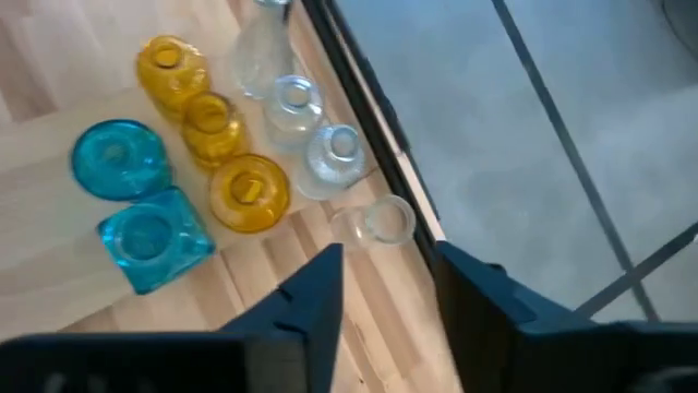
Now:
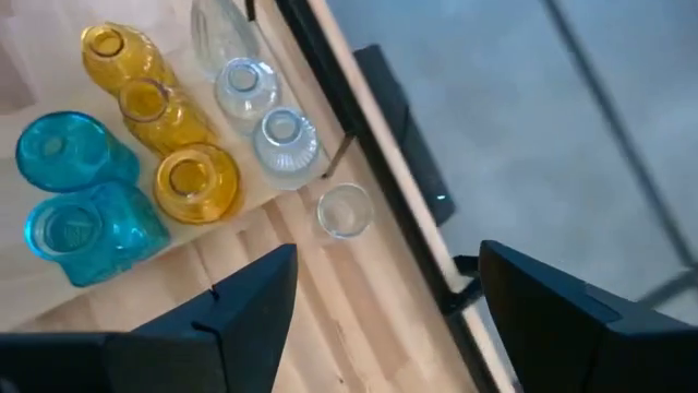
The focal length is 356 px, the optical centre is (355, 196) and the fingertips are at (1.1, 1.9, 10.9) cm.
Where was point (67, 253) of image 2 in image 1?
[143, 261]
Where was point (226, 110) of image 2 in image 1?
[271, 123]
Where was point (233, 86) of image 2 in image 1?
[287, 102]
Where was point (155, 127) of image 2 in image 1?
[217, 138]
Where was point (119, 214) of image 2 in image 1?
[185, 223]
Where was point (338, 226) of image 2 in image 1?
[385, 234]
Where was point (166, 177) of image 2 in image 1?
[226, 187]
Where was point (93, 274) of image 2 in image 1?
[153, 282]
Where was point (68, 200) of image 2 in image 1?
[145, 209]
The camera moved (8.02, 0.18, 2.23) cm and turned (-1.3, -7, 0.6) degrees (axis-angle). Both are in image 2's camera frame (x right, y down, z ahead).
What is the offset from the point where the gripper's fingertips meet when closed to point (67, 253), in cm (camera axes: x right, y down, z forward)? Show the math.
Match in image 1: (143, 261)
Lens distortion: small
Corrected for the turn = (143, 261) rotated by (1.3, 7, -0.6) degrees = (199, 251)
Shift in x = 199 - 67 = 132 px
Pixels from centre = 199 - 355 = -156 px
Depth = (focal length * move right - pixels from centre * move ahead) / shift = (356 * 8.02 - (-156) * 2.23) / 132 = (2855.12 - (-347.88)) / 132 = 3203 / 132 = 24.3 cm
Right of the camera: about -20.0 cm
Down from the camera: about 4.0 cm
From the fingertips = (right, down, depth) - fingertips = (-20.0, 4.0, 24.3) - (1.1, 1.9, 10.9) = (-21.1, 2.1, 13.4) cm
Between the fingers? no
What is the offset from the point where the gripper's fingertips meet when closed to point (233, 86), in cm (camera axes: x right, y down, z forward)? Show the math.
Match in image 1: (287, 102)
Lens distortion: small
Corrected for the turn = (287, 102) rotated by (1.3, 7, -0.6) degrees = (330, 95)
Shift in x = 330 - 233 = 97 px
Pixels from centre = 330 - 355 = -25 px
Depth = (focal length * move right - pixels from centre * move ahead) / shift = (356 * 8.02 - (-25) * 2.23) / 97 = (2855.12 - (-55.75)) / 97 = 2910.87 / 97 = 30.0 cm
Right of the camera = (x - centre x) * depth / focal length = (233 - 355) * 30.0 / 356 = -10.3 cm
Down from the camera = (y - centre y) * depth / focal length = (86 - 196) * 30.0 / 356 = -9.3 cm
From the fingertips = (right, down, depth) - fingertips = (-10.3, -9.3, 30.0) - (1.1, 1.9, 10.9) = (-11.4, -11.2, 19.1) cm
Between the fingers? no
